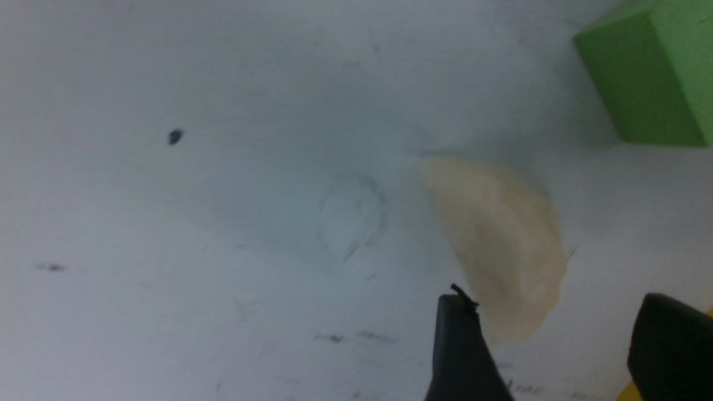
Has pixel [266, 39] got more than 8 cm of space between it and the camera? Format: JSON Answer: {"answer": true}
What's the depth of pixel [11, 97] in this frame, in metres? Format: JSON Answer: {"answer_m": 0.138}
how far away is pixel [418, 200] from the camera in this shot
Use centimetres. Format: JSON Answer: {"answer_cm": 15.2}
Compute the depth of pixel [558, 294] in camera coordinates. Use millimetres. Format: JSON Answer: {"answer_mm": 160}
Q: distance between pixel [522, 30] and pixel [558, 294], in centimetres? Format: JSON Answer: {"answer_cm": 8.2}
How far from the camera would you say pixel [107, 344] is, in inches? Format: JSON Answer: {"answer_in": 5.8}
